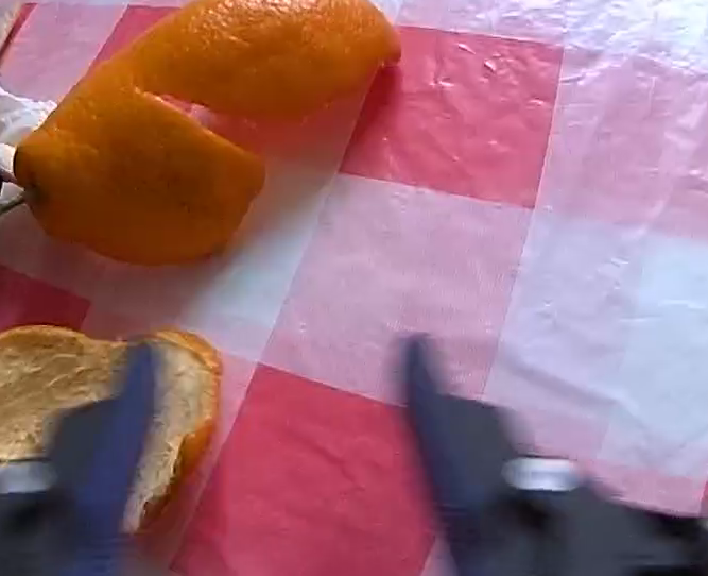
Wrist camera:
**Pick the farther one: the spot at (11, 492) or the spot at (139, 391). Use a full sentence.**
Looking at the spot at (11, 492) and the spot at (139, 391), the one further back is the spot at (139, 391).

**Tell me the distance from the camera to the spot at (57, 139). Use a full sentence.**
Relative to the camera, the spot at (57, 139) sits at a depth of 6.2 inches.

**Next, the distance between the spot at (11, 492) and the spot at (274, 365). Use a full sentence.**
The distance of the spot at (11, 492) from the spot at (274, 365) is about 3.5 inches.

**The spot at (518, 28) farther than the spot at (382, 541) by? Use a full sentence.**
The difference in camera distance, the spot at (518, 28) minus the spot at (382, 541), is 1.8 inches.

**Along the viewing direction, how far away is the spot at (274, 365)? Use a full sentence.**
In this image, the depth of the spot at (274, 365) is roughly 6.3 inches.

**depth from camera for the spot at (393, 131)
Use a full sentence.**
The spot at (393, 131) is at a depth of 7.1 inches.

